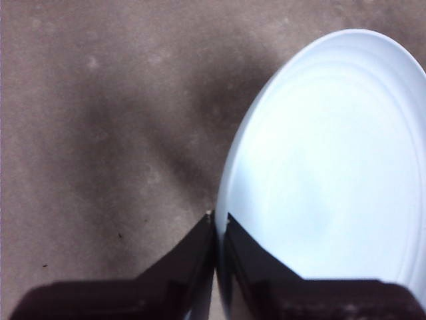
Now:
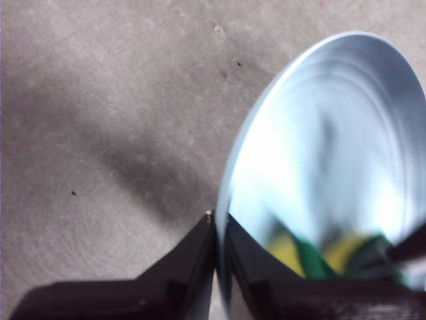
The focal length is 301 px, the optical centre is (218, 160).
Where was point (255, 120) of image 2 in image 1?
moved
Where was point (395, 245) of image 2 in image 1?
out of view
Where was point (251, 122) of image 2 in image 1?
moved
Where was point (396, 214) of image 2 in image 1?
out of view
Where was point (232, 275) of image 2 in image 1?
on the gripper
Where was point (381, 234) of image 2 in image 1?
out of view
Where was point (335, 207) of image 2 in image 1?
out of view
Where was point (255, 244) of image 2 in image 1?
on the gripper
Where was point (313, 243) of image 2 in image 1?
out of view
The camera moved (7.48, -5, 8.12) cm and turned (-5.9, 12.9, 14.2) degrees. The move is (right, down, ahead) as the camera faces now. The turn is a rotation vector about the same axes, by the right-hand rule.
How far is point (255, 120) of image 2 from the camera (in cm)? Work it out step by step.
Match in image 1: it moved, so can't triangulate
Depth ~ 13.0 cm
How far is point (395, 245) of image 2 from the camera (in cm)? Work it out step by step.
Match in image 1: out of view, so can't triangulate
Depth ~ 19.2 cm
